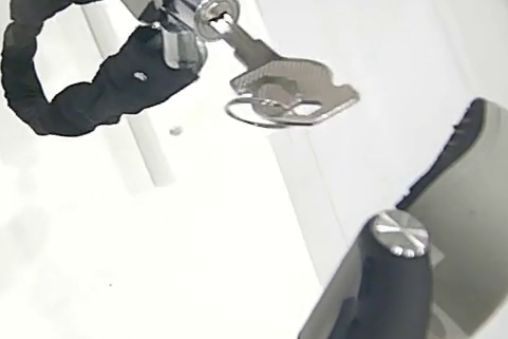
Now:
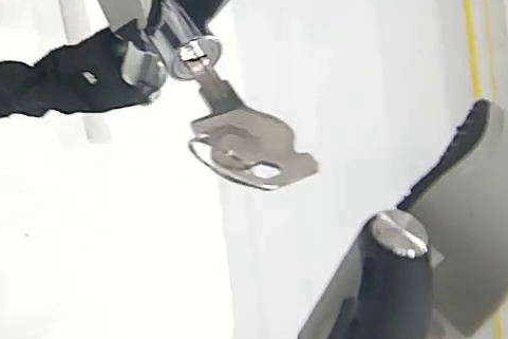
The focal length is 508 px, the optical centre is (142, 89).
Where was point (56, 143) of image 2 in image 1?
[123, 190]
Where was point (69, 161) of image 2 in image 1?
[138, 206]
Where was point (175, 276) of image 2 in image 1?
[266, 307]
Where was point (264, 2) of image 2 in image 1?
[313, 28]
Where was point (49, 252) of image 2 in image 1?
[134, 298]
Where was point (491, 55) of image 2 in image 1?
out of view
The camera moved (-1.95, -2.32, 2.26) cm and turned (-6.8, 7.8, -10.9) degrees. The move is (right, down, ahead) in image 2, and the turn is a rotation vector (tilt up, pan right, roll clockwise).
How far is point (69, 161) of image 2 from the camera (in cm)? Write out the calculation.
In image 1: (138, 206)
Lens distortion: small
Without the rotation = (138, 206) rotated by (6.8, -7.8, 10.9) degrees = (53, 136)
Disparity in y = 136 - 161 = -25 px
Pixels from centre = 136 - 89 = 47 px
Depth = (focal length * move down - pixels from centre * move ahead) / disparity = (508 * (-2.32) - 47 * 2.26) / (-25) = (-1178.56 - 106.22) / (-25) = -1284.78 / (-25) = 51.4 cm
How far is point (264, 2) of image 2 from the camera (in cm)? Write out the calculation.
In image 1: (313, 28)
Lens distortion: small
Without the rotation = (313, 28) rotated by (6.8, -7.8, 10.9) degrees = (255, -4)
Disparity in x = 255 - 264 = -9 px, too small to triangulate
Estimated depth ≈ 168.0 cm
